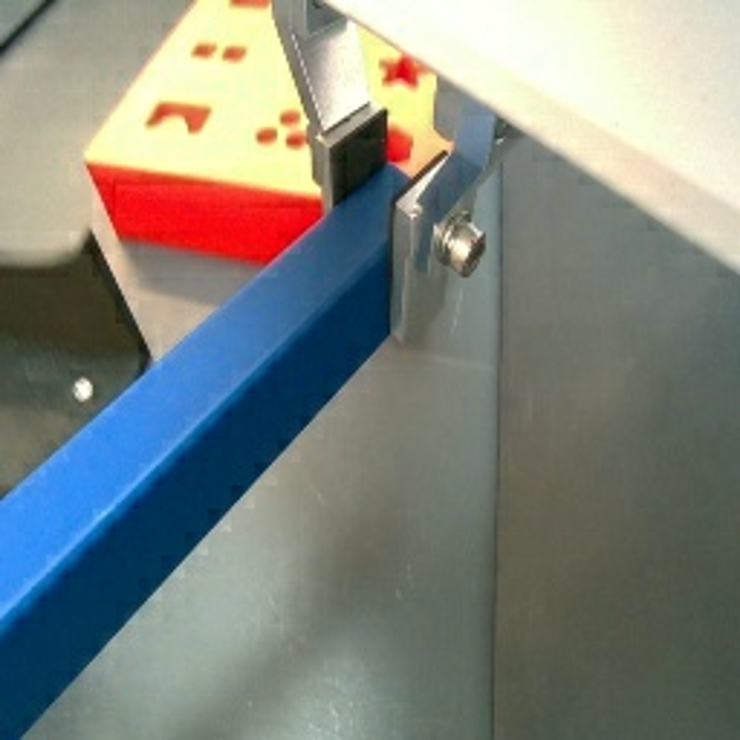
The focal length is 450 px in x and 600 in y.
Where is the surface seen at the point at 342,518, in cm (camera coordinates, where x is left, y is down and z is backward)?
(1.0, 5.6, -22.8)

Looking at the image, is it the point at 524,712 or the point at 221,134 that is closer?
the point at 524,712

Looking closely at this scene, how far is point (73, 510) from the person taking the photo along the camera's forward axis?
0.307ft

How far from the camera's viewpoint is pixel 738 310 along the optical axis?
0.546 feet

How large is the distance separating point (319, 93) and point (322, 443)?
151 mm

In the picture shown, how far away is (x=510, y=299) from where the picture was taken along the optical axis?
0.275 metres

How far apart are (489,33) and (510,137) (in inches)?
1.83

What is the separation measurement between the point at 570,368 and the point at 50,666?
21.2 centimetres

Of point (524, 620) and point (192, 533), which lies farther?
point (524, 620)

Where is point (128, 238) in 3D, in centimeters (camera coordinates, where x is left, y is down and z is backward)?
(16.8, -7.1, -32.3)

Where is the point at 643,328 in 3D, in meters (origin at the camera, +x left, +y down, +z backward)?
(-0.122, -0.014, -0.195)

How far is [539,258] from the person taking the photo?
268 mm

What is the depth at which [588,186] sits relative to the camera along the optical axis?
0.258 meters

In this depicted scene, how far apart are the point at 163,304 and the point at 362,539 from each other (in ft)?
0.581

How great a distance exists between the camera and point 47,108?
15.87 inches

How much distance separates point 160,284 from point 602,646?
289 mm

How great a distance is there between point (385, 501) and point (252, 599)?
0.073 m

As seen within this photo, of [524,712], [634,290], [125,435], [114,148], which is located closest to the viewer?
[125,435]

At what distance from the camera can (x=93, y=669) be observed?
0.200 metres

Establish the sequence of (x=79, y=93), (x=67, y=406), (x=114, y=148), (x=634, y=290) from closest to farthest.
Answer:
(x=634, y=290) → (x=67, y=406) → (x=114, y=148) → (x=79, y=93)

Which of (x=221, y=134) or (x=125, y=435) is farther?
(x=221, y=134)

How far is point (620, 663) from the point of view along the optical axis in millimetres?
153

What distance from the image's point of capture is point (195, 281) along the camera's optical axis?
30.3 cm
